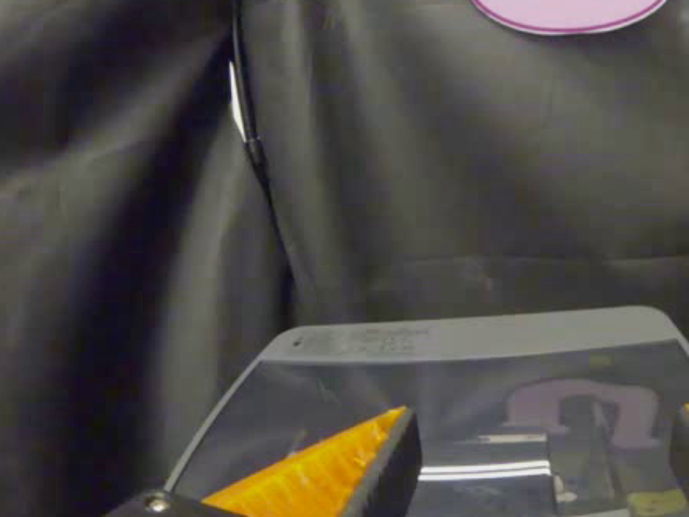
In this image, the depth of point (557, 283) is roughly 63.7 centimeters.
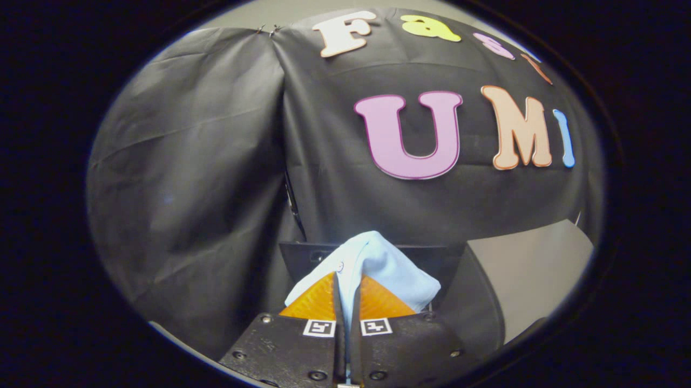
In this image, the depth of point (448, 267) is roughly 57.8 centimeters.
